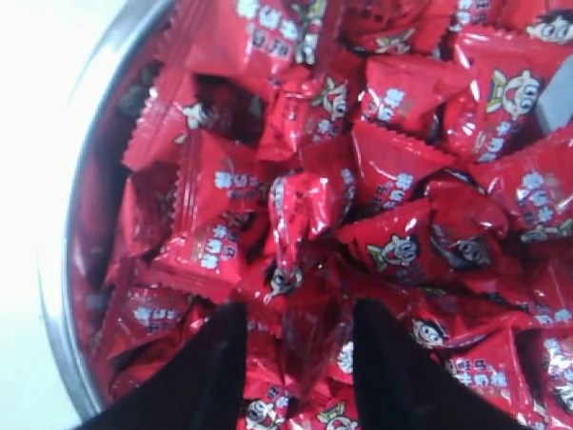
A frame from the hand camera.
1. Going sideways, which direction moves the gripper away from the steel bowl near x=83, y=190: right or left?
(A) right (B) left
A
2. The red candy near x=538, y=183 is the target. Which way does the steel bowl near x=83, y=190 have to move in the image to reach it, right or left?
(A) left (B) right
B
